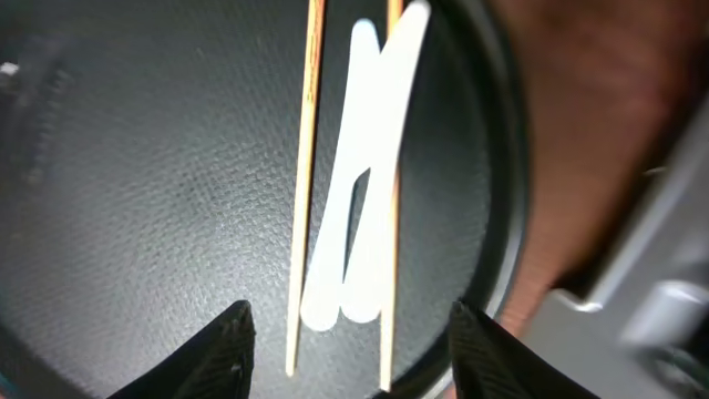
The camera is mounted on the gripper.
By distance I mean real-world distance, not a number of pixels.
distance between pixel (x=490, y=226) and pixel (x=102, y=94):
23.0 cm
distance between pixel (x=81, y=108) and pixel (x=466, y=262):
23.7 cm
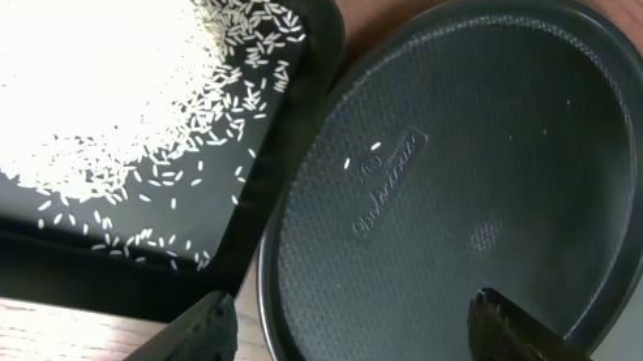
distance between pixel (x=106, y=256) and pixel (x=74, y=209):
3.1 cm
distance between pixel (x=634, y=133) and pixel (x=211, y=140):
34.4 cm
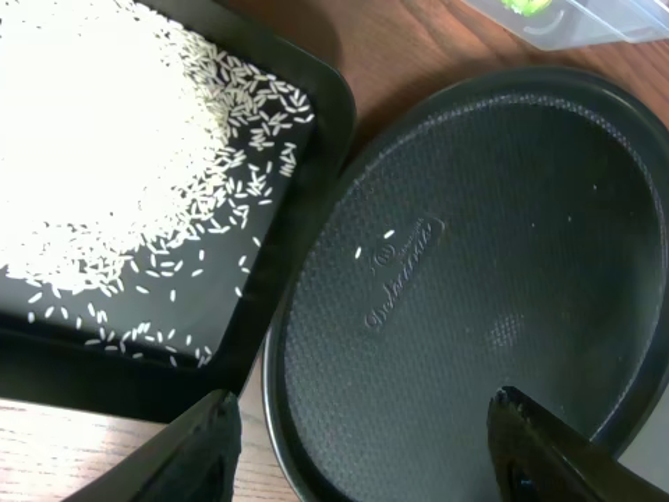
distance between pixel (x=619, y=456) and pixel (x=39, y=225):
48.0 cm
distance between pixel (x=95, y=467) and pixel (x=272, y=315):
13.0 cm
